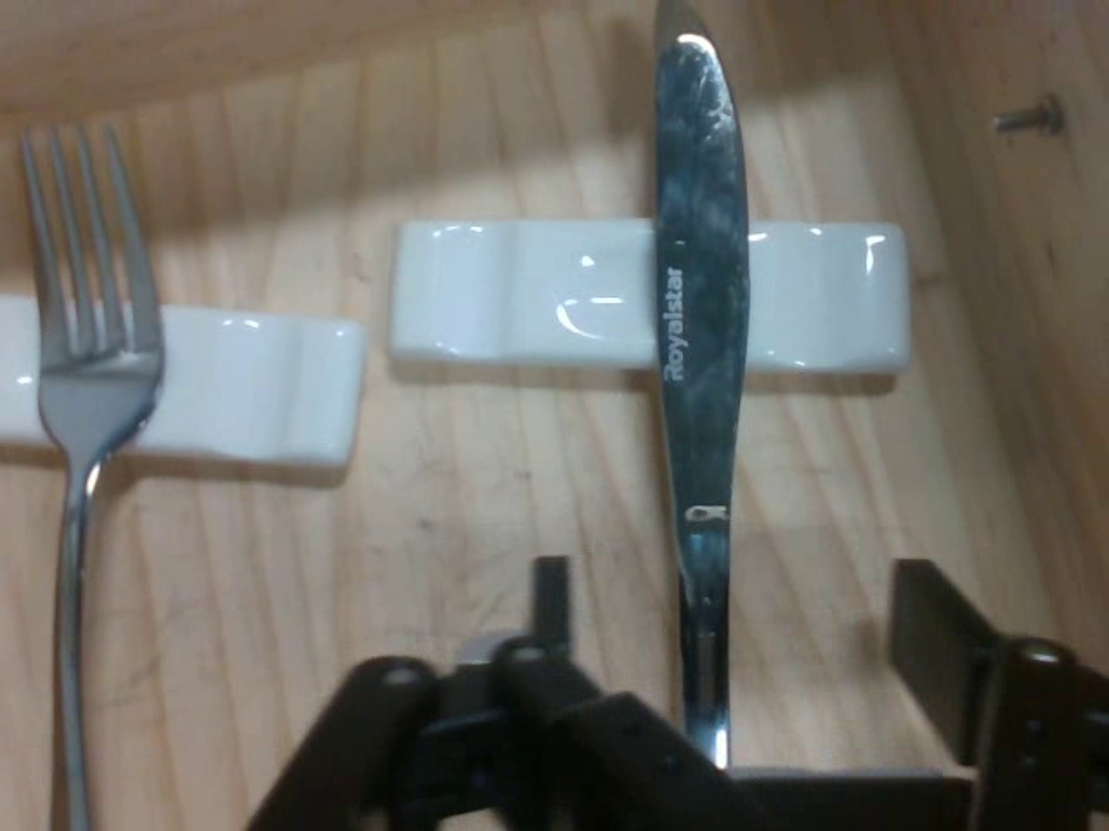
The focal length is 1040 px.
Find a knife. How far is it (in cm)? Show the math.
Position in the image: (702, 284)
Edge pixels: (662, 383), (742, 383)
Apparent span = 742 - 662 = 80 px
Real span: about 1.7 cm
Distance = focal length * real span / apparent span = 1040 * 1.7 / 80 = 22.1 cm
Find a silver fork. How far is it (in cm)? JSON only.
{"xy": [97, 373], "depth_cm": 23.4}
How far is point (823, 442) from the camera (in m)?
0.234
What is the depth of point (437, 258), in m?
0.238
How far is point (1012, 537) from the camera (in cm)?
22.8
